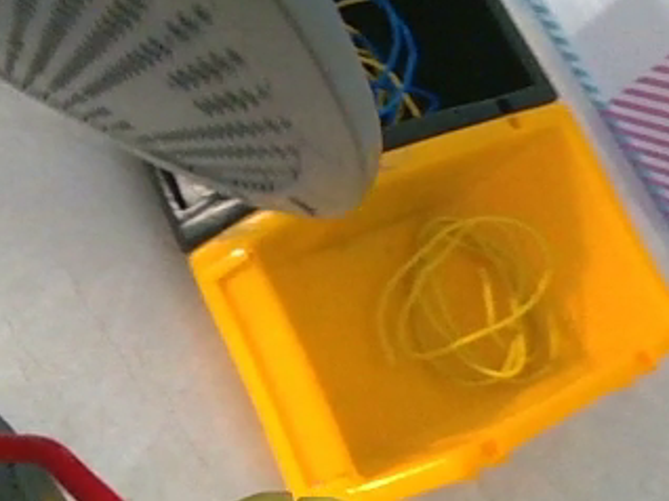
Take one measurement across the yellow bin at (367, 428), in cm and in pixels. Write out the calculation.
Real span ~ 18.3 cm
Opposite edges: (250, 397), (629, 223)
Apparent span = sqrt((629 - 250)**2 + (397 - 223)**2) = 417 px
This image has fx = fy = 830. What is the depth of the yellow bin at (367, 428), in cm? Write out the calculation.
Depth = focal length * real span / apparent span = 830 * 18.3 / 417 = 36.4 cm
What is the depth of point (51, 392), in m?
0.328
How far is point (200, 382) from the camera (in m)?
0.351
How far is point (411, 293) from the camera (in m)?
0.385
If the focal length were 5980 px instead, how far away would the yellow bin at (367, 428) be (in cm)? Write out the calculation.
Depth = focal length * real span / apparent span = 5980 * 18.3 / 417 = 262.4 cm
